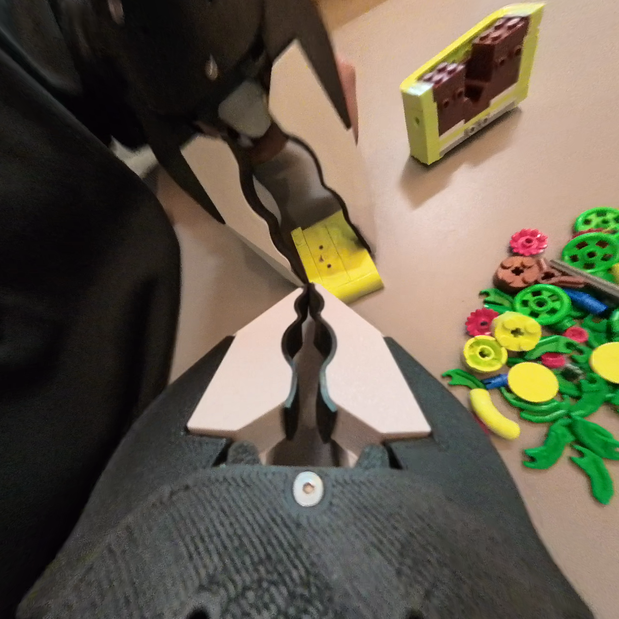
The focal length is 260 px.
farther from camera (the point at column 490, row 102 vs the point at column 452, row 407)	point at column 490, row 102
the point at column 477, row 617 distance from lens (cm)	4
camera depth of the point at column 155, row 69 (cm)	12
depth to the point at column 362, row 87 (cm)	22
range to the point at column 371, row 402 (cm)	7
the point at column 236, row 11 distance to camera (cm)	11
